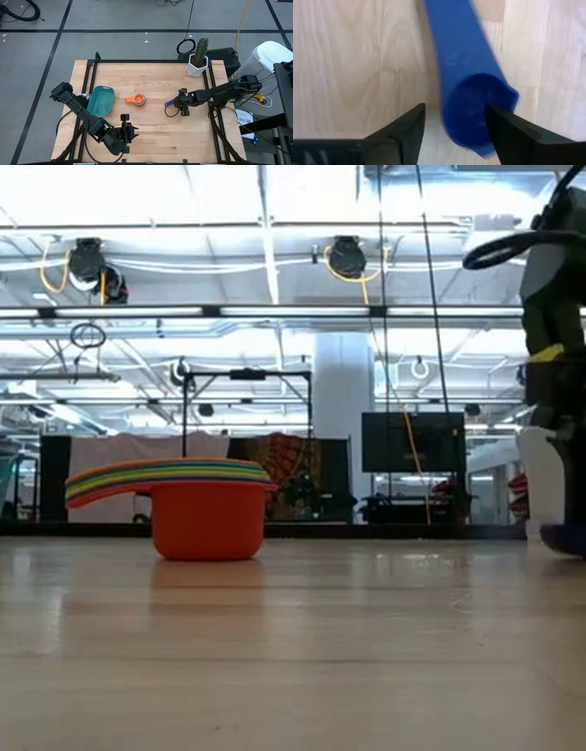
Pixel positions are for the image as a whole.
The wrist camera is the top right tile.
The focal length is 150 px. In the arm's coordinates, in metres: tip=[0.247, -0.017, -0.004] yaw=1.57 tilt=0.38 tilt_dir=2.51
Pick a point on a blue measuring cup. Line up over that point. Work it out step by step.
Blue measuring cup: pixel (469, 87)
Spot straight below the gripper: (454, 108)
Offset right in the image ≈ 0.009 m
Offset up in the image ≈ 0.016 m
Image right, in the arm's axes = (cos(yaw), sin(yaw)) = (cos(1.57), sin(1.57)) = (0.001, 1.000)
Image up, in the arm's axes = (-sin(yaw), cos(yaw)) = (-1.000, 0.001)
Move = offset right · image right + offset up · image up = 0.009 · (0.001, 1.000) + 0.016 · (-1.000, 0.001) = (-0.016, 0.009) m
New position = tip + move = (0.247, -0.017) + (-0.016, 0.009) = (0.231, -0.008) m
Distance to move = √((-0.016)² + 0.009²) = 0.018 m
Lined up before the move (within 0.02 m)? 0.018 < 0.02, so yes
